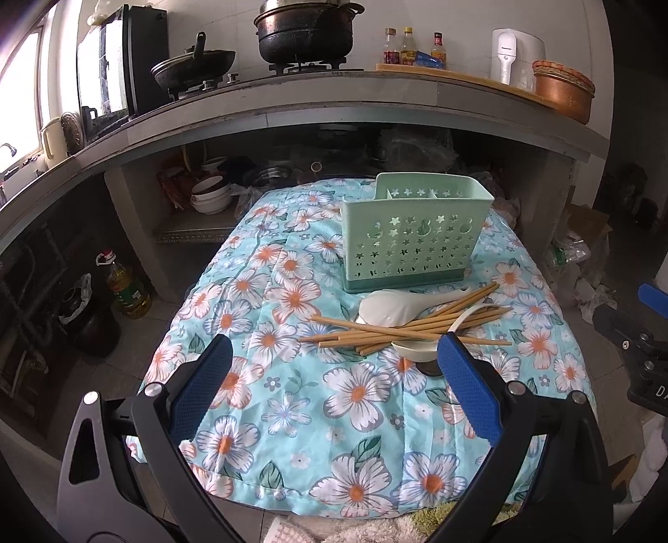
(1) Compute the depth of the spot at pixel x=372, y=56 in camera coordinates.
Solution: Around 76.0 cm.
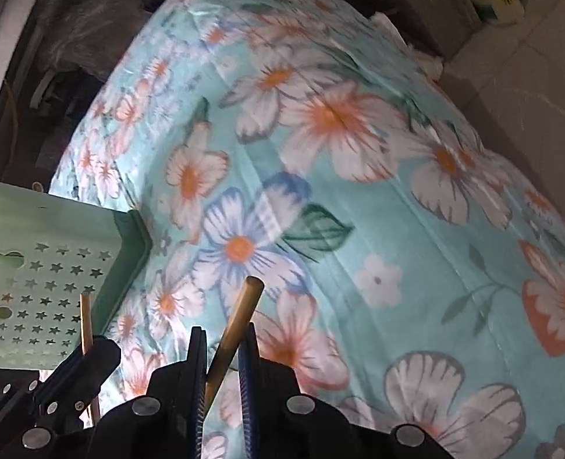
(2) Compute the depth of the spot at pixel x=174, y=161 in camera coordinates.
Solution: Around 22.0 cm.
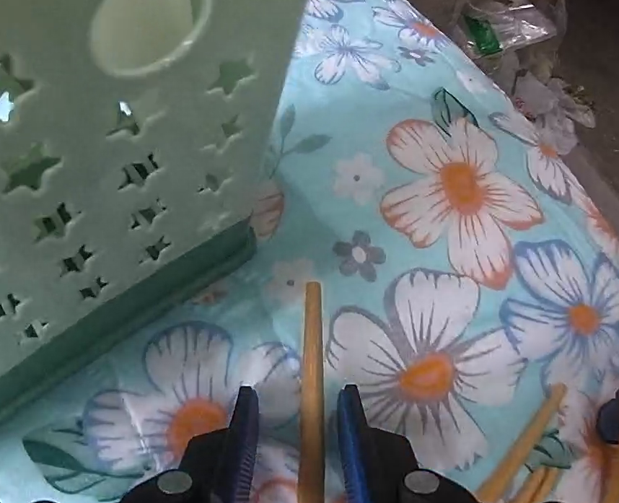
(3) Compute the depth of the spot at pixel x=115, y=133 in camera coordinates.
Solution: Around 6.3 cm.
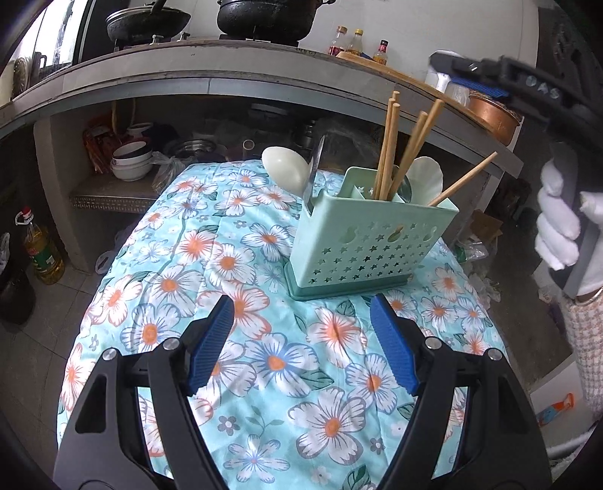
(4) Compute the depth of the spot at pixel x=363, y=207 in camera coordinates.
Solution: Around 18.7 cm.
